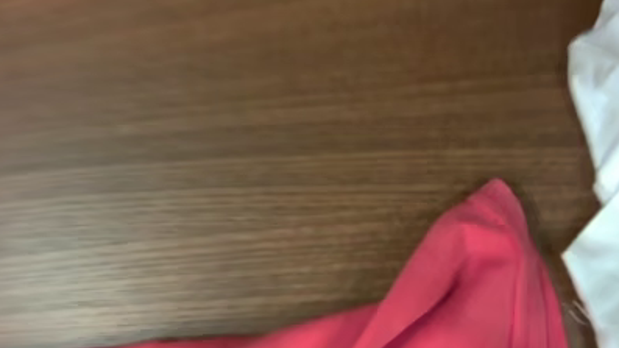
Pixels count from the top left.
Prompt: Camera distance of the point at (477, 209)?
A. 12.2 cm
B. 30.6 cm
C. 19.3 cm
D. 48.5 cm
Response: C

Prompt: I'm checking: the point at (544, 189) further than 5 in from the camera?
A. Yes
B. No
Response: A

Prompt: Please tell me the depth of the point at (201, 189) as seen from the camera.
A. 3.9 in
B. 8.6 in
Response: B

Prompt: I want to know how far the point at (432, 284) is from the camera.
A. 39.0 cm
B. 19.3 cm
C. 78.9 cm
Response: B

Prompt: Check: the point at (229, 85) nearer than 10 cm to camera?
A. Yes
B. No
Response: B

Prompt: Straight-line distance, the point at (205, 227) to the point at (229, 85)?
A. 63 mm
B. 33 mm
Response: A

